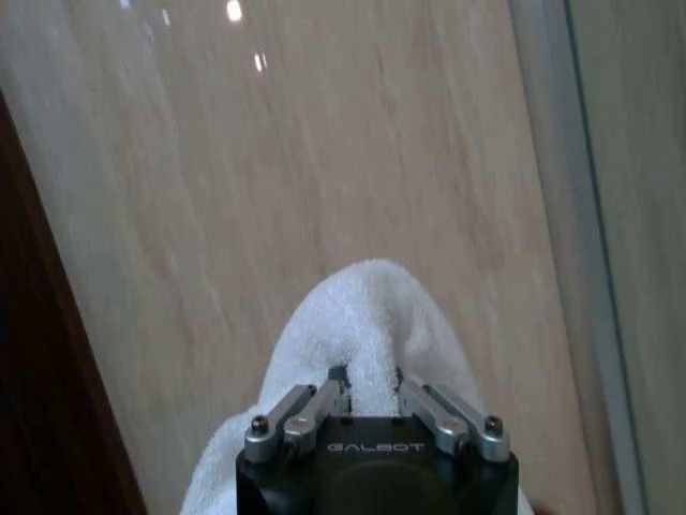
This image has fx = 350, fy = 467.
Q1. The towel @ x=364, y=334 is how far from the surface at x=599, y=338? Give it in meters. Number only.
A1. 0.285

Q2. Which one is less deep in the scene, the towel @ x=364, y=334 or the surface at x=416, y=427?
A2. surface at x=416, y=427

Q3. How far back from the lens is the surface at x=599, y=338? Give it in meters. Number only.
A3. 0.352

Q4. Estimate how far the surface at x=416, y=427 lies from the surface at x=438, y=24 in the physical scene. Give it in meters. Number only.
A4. 0.328

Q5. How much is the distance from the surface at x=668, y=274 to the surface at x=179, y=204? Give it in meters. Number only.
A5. 0.543

